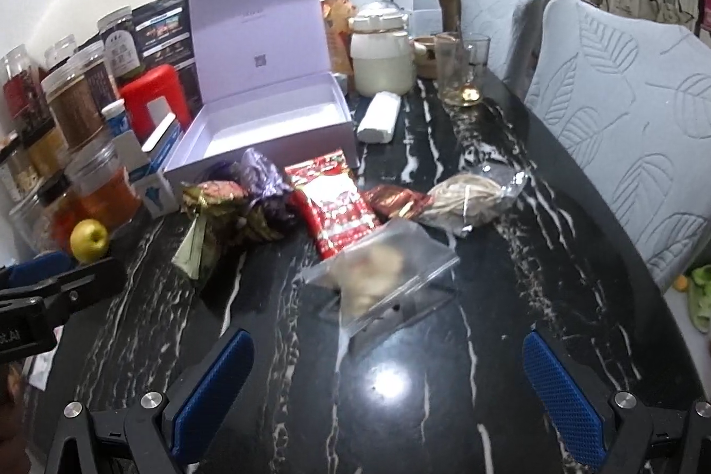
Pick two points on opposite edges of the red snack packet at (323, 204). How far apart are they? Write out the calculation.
Real size ≈ 5.4 cm
Endpoints: (302, 215), (358, 188)
Size in pixels = √((358 - 302)² + (215 - 188)²) = 62 px
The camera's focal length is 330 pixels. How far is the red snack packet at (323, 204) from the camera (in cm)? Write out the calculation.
Distance = focal length · real size / size in pixels = 330 · 5.4 / 62 = 28.7 cm
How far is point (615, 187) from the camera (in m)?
0.34
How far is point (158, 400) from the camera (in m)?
0.06
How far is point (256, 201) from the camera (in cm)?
27.2
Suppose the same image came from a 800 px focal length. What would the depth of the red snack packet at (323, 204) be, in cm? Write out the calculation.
Distance = focal length · real size / size in pixels = 800 · 5.4 / 62 = 69.7 cm
